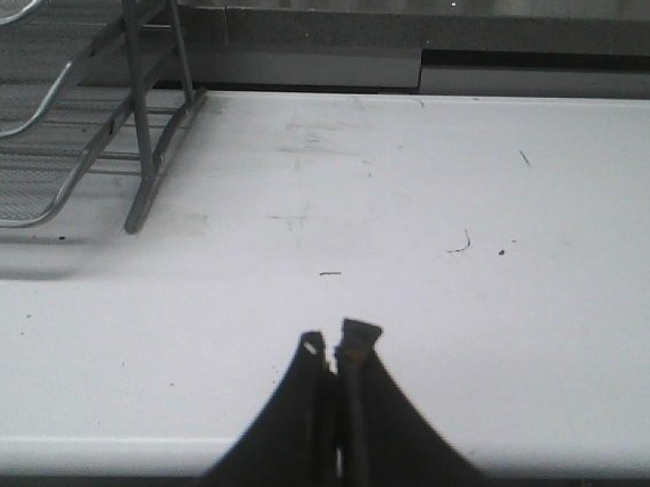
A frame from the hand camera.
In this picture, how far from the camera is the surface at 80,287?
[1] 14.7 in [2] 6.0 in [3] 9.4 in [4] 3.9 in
1
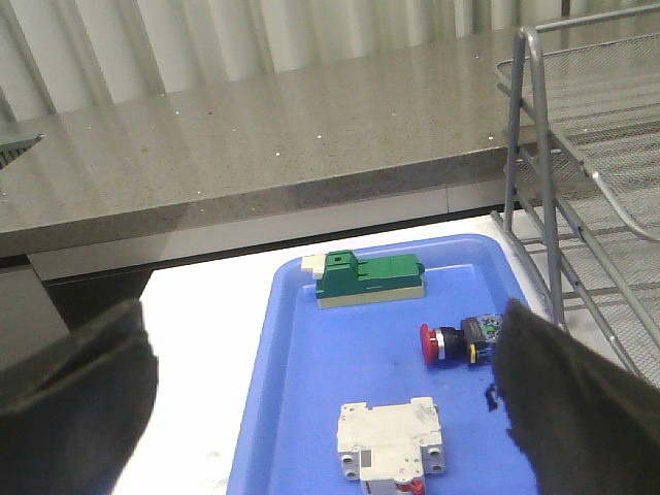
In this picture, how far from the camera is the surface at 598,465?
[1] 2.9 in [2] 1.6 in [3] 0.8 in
1
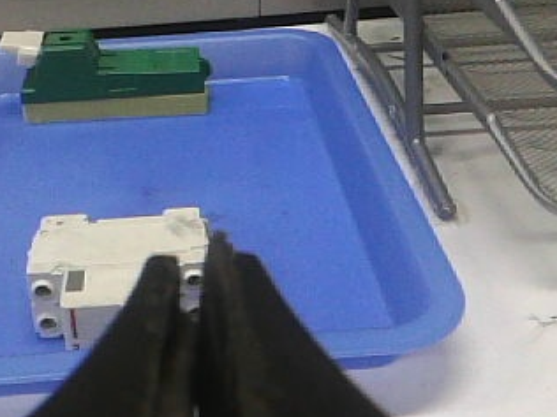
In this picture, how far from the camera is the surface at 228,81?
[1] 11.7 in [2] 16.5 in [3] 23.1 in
3
